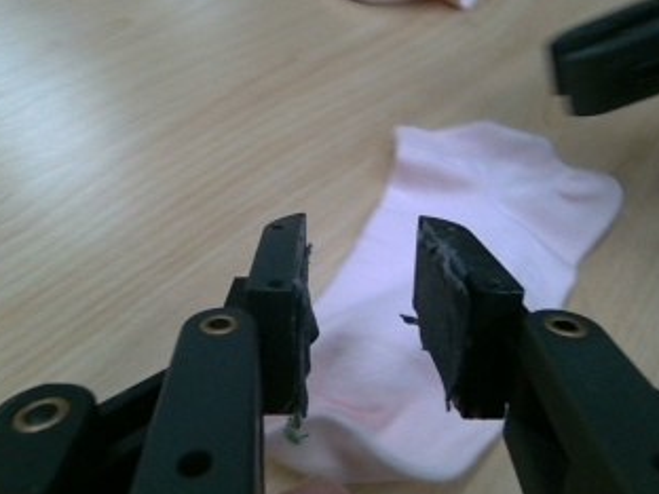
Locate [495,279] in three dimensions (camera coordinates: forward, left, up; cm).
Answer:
(7.8, -2.8, -0.6)

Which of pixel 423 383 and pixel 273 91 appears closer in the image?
pixel 423 383

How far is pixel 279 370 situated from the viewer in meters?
0.08

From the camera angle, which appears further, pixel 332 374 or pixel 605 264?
pixel 605 264

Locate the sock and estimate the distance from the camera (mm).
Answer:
(377, 332), 154 mm

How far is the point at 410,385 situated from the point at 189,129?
0.486 ft

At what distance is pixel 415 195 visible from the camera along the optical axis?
0.644 feet

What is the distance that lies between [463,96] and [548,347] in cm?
21.1

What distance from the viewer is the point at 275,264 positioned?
0.276 feet

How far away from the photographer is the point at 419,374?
0.477ft

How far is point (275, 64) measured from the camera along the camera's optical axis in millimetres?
251

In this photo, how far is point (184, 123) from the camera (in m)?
0.21

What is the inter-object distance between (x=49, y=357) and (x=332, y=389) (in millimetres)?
87

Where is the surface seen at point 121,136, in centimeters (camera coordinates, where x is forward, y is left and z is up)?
(20.2, 9.3, 5.0)

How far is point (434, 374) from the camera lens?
14.6 centimetres

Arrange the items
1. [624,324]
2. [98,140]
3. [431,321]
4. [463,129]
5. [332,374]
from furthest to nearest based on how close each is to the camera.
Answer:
[463,129], [98,140], [624,324], [332,374], [431,321]

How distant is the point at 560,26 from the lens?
12.42 inches

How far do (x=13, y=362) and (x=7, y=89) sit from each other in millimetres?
148
